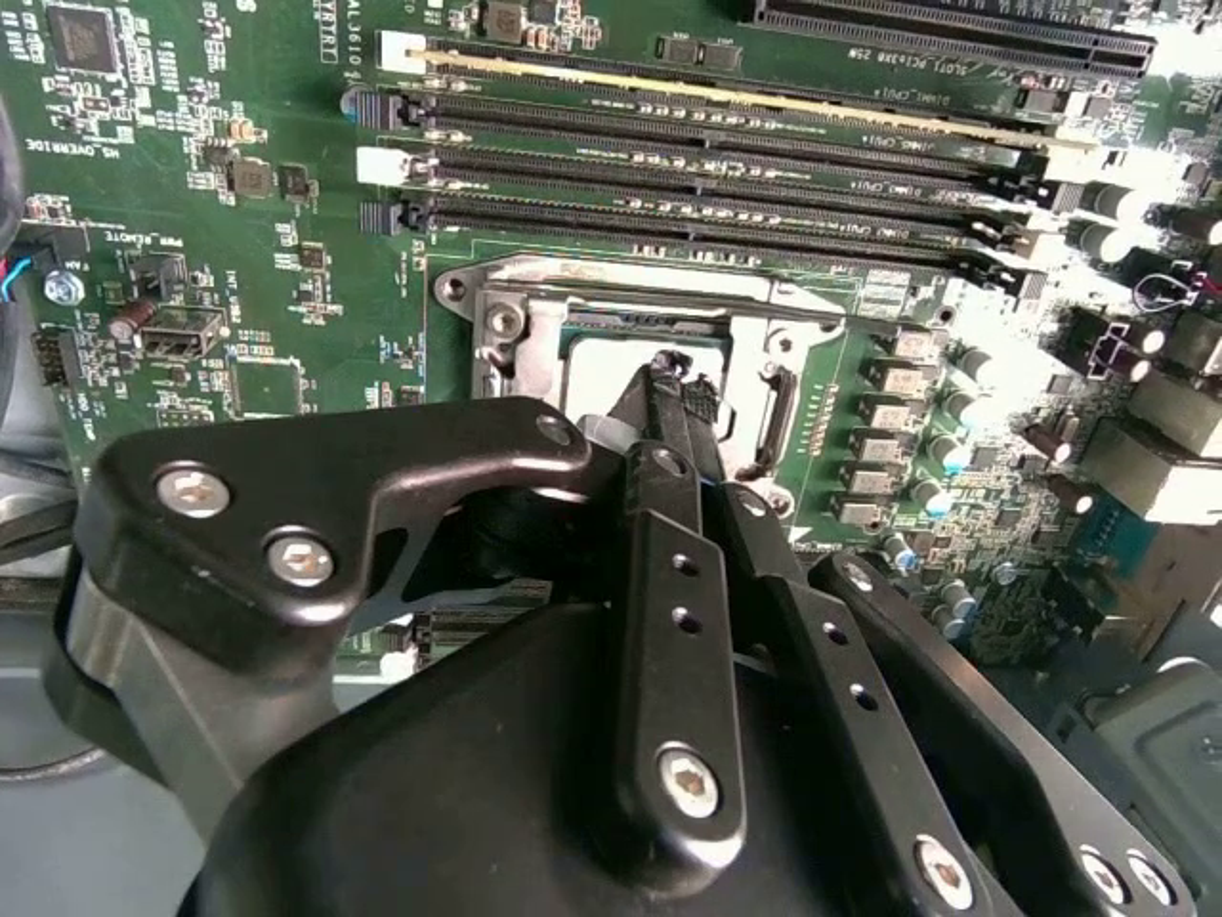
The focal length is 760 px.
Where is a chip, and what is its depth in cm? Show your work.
Location: (83, 33)
Endpoints: (51, 44), (114, 35)
Size in the image = √((114 - 51)² + (44 - 35)²) = 64 px
Real size ≈ 1.2 cm
Depth = focal length × real size / size in the image = 760 × 1.2 / 64 = 14.2 cm
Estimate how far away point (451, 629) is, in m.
0.225
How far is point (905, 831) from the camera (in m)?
0.066
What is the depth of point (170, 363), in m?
0.182
